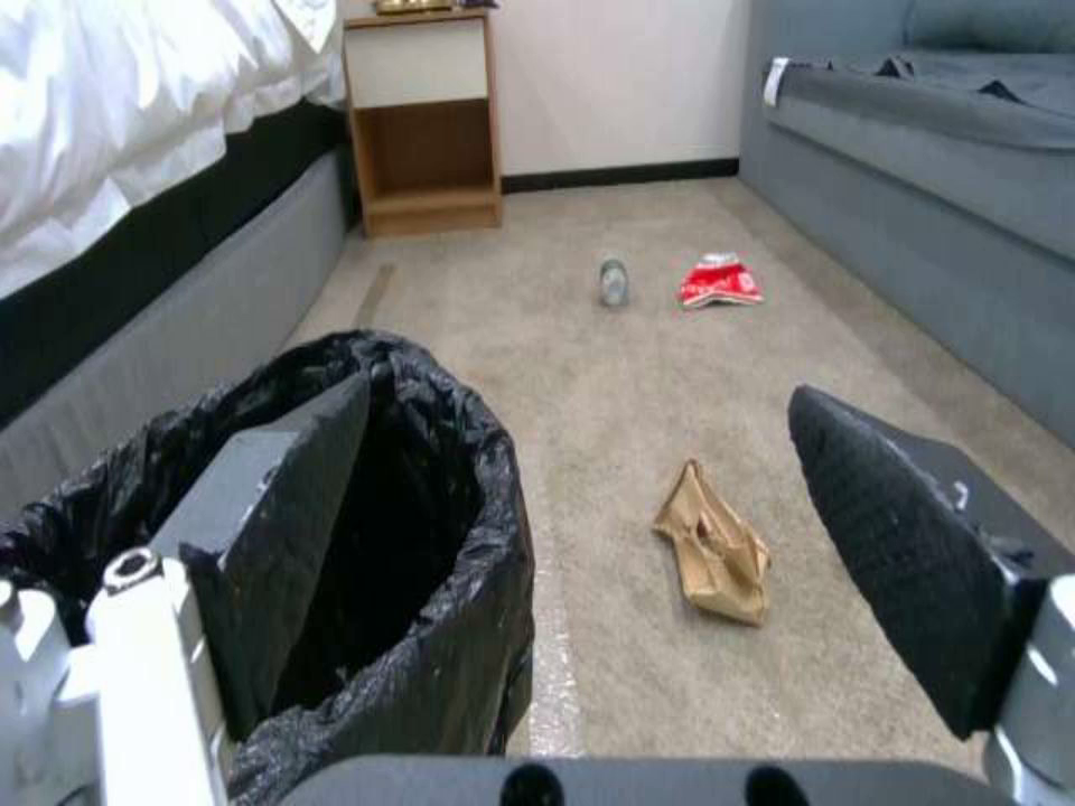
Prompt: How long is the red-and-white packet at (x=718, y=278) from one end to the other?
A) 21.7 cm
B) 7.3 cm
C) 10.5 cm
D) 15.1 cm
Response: D

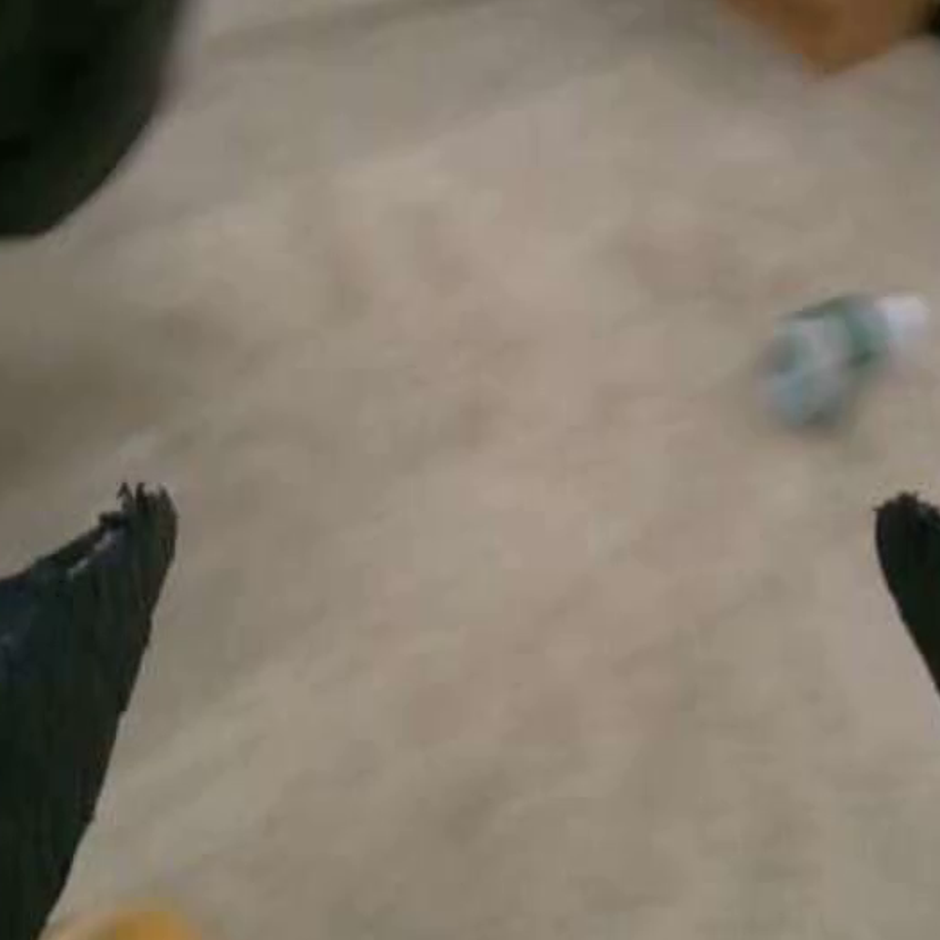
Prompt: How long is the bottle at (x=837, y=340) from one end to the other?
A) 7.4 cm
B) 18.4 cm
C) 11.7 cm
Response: C

